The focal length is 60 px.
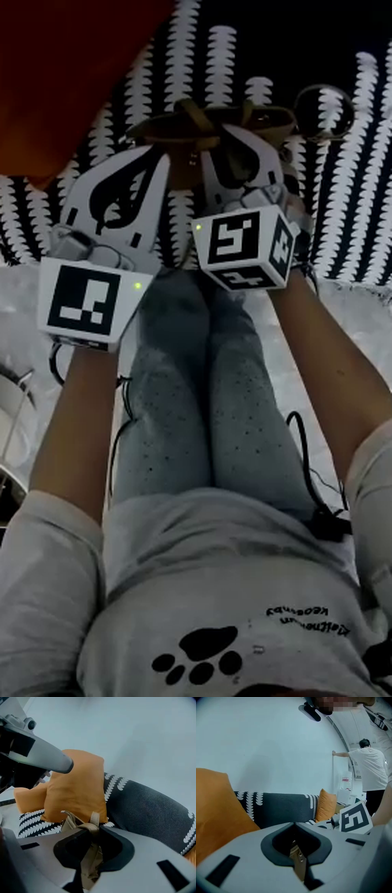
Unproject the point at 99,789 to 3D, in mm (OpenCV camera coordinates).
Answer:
(10, -37, 407)

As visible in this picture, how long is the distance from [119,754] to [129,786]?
0.28m

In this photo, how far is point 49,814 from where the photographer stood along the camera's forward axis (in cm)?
27.8

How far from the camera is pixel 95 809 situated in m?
0.38

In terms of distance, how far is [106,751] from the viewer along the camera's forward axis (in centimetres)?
50.4

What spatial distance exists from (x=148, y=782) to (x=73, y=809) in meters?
0.49

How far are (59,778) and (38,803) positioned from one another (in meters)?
0.25

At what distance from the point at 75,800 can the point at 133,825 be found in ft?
1.29

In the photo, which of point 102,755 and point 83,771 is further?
point 102,755

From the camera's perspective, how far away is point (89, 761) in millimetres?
397

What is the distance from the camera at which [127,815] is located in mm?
373

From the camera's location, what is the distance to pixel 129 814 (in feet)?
1.19

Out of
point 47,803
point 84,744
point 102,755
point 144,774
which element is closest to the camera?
point 47,803

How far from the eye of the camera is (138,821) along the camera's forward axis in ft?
1.08

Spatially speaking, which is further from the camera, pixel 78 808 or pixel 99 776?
pixel 99 776

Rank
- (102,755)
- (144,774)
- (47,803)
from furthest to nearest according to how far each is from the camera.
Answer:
(102,755) → (144,774) → (47,803)

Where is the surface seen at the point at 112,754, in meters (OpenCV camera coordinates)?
(0.132, -0.354, 0.472)

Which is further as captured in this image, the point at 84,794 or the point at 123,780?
the point at 123,780

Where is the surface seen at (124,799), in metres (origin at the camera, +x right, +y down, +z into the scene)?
(0.179, 0.031, 0.390)

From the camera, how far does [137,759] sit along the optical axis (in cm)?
35.9

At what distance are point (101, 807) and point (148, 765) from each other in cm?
43.0

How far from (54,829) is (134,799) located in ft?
1.63

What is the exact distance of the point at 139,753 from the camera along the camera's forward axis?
1.118ft
